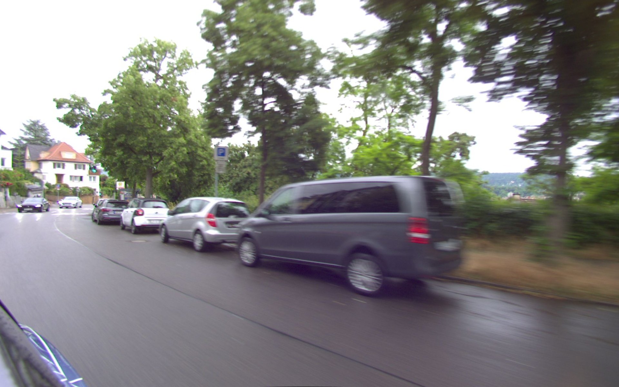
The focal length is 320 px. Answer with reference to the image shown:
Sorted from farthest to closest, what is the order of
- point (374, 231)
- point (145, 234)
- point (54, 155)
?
point (54, 155) → point (145, 234) → point (374, 231)

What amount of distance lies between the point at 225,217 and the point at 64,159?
84.8 metres

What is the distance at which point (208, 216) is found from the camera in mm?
9234

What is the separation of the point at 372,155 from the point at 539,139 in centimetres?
819

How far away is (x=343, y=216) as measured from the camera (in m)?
5.37

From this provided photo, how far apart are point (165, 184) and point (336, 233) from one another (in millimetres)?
32735

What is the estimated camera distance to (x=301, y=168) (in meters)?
10.9

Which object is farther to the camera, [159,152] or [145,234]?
[159,152]

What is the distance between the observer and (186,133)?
22.6m

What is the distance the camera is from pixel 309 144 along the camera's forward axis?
32.9ft

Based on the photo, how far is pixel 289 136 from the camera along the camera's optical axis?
11850mm

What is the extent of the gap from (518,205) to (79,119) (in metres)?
24.5

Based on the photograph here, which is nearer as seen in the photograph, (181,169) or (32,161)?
(181,169)

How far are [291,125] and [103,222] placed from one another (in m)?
13.8

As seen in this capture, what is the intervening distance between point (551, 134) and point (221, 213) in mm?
8705

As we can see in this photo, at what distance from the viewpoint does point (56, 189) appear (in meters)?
65.1

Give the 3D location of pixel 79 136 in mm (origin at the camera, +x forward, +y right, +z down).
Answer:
(21582, -15105, -3631)

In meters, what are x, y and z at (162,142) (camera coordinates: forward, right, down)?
(21.68, -9.60, -3.25)

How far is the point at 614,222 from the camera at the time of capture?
27.5 feet

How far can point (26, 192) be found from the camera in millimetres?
44647

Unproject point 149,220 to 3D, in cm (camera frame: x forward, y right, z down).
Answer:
(1370, -661, 116)

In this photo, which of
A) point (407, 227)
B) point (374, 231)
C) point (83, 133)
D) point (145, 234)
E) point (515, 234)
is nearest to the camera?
point (407, 227)

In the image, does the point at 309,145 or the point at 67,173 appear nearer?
the point at 309,145
